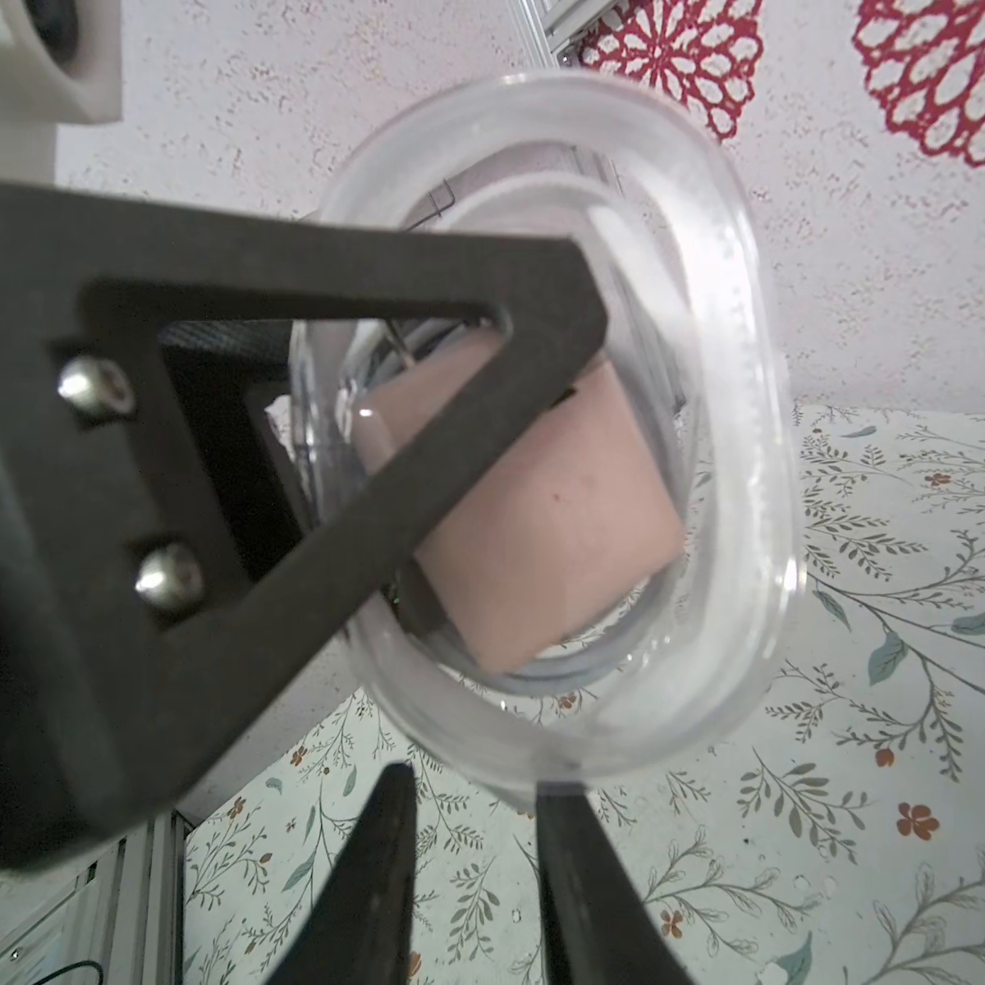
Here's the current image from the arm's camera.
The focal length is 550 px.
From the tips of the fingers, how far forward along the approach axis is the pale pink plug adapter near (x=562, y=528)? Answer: 0.008 metres
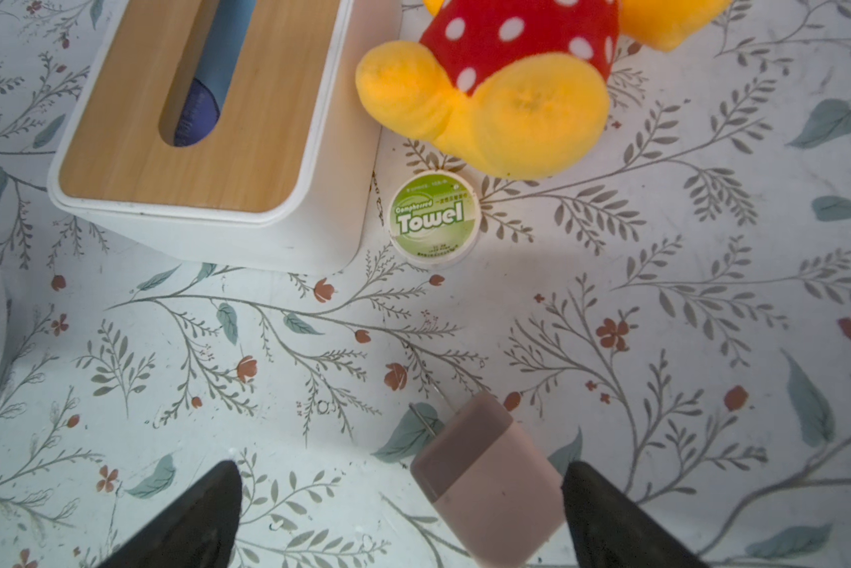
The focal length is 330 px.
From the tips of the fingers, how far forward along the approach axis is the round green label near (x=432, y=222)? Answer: 0.096 metres
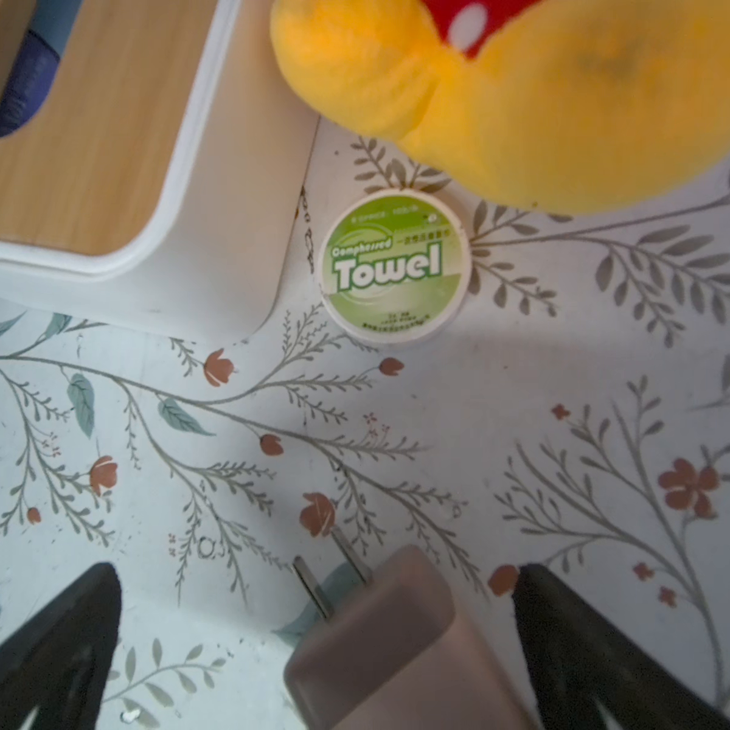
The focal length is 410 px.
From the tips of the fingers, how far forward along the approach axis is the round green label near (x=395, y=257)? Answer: 0.060 metres
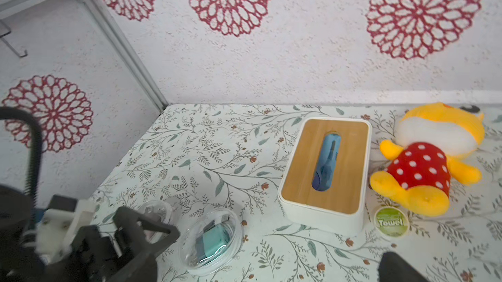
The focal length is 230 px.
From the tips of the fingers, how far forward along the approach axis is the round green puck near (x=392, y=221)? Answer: 0.186 metres
